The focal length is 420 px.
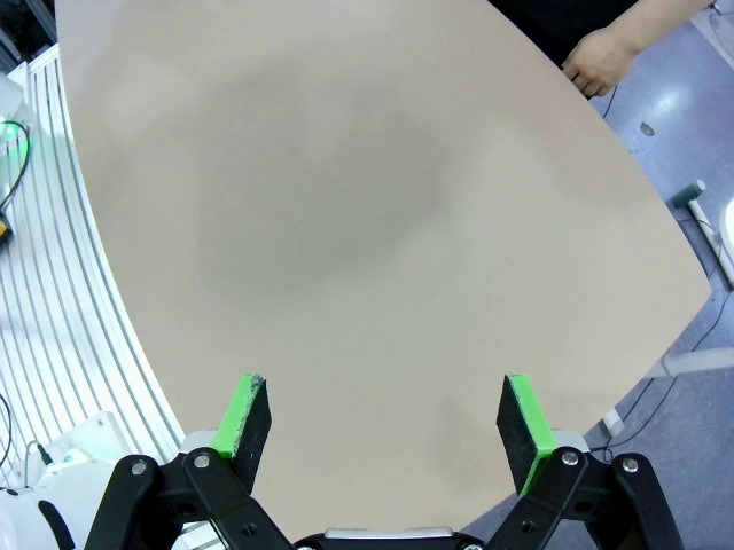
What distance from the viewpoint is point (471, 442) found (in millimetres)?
354

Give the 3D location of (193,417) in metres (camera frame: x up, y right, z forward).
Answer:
(-0.123, -0.163, 0.347)

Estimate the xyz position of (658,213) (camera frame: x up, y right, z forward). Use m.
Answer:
(0.087, 0.357, 0.424)

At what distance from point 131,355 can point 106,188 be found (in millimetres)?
228

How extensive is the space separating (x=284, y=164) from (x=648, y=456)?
153.0 centimetres

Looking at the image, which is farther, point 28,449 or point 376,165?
point 28,449

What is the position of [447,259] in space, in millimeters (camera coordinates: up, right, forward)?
(24, 75, 395)

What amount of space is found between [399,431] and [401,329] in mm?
92

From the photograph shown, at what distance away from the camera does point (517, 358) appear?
1.230ft

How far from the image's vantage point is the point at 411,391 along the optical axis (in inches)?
14.30

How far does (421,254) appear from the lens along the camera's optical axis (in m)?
0.39

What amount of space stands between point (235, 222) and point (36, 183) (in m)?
0.50

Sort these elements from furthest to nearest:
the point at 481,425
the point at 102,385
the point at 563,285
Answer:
the point at 102,385
the point at 563,285
the point at 481,425

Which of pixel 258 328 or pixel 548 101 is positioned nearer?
pixel 258 328

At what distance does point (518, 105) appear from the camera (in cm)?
44.6

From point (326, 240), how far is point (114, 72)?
15.61 inches

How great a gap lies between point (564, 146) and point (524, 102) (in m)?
0.07

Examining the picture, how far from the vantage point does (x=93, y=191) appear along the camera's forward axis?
1.299ft

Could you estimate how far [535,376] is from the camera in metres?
0.37

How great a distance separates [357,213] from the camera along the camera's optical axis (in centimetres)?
40.1

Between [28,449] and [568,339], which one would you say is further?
[28,449]

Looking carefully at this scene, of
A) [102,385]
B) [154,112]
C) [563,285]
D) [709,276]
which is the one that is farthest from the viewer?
[709,276]

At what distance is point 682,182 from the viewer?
4.860ft
